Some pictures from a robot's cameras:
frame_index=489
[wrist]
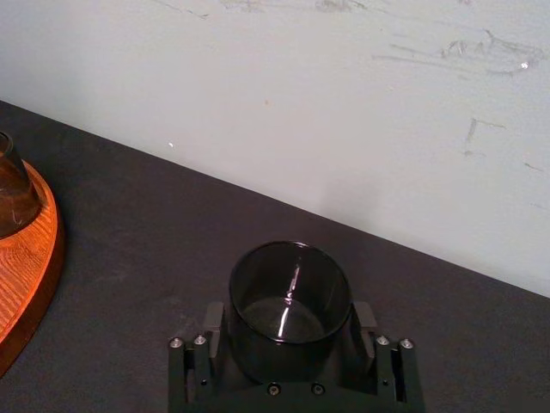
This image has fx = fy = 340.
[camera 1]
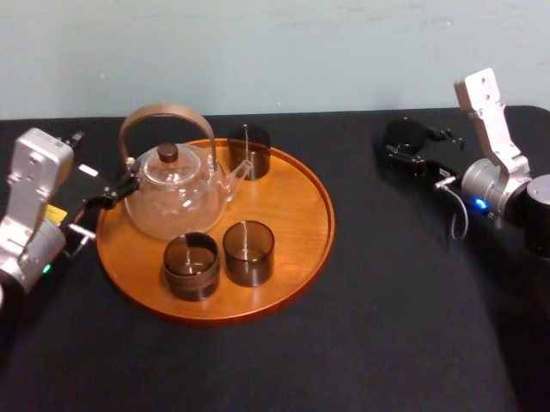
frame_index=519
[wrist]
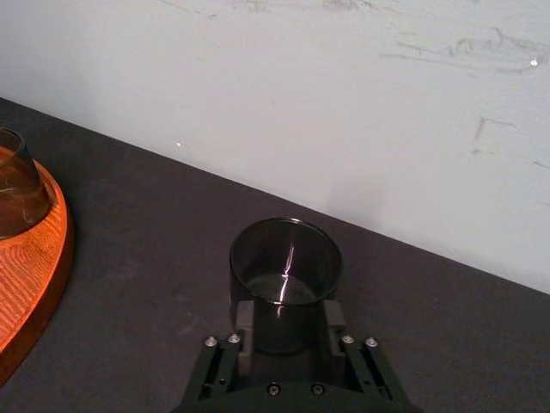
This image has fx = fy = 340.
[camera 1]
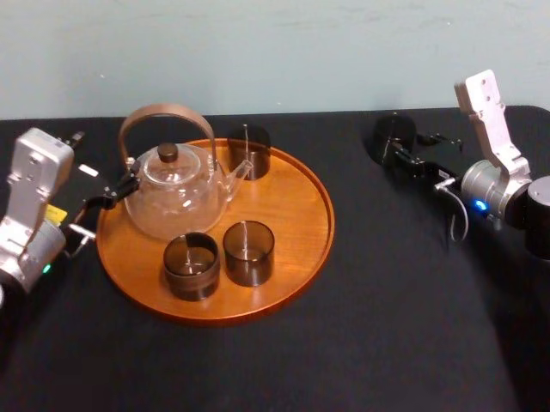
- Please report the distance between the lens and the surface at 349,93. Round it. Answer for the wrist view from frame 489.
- Close to 26 cm.
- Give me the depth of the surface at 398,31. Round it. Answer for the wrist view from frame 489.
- 23 cm, roughly.
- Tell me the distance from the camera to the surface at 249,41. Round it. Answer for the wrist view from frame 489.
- 27 cm.
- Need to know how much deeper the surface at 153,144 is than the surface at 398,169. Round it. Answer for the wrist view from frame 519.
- The surface at 153,144 sits 9 cm further back.
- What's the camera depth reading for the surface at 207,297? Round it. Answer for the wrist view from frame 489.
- The depth is 25 cm.
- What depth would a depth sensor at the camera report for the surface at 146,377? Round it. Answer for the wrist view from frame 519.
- Roughly 20 cm.
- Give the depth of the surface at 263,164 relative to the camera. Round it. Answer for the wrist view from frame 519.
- Roughly 34 cm.
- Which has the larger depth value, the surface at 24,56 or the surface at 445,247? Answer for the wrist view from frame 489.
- The surface at 24,56 lies farther out.
